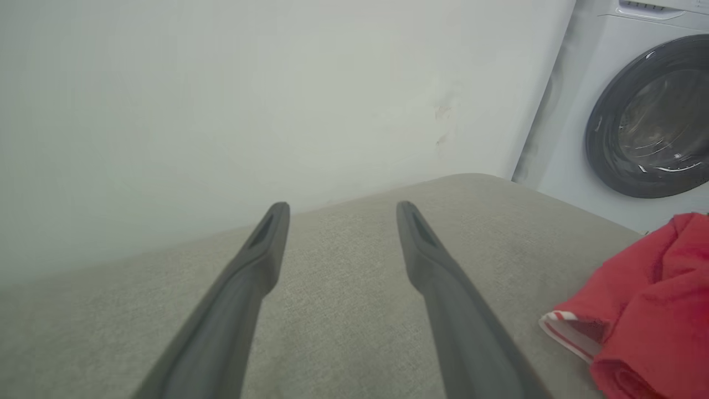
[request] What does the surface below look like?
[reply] Plain grey, finely speckled
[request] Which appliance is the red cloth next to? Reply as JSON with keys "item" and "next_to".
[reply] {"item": "red cloth", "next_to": "washing machine"}
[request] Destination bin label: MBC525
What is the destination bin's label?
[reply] MBC525
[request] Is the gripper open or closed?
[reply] The gripper is open.
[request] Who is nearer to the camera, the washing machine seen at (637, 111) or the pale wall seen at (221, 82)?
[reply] the pale wall
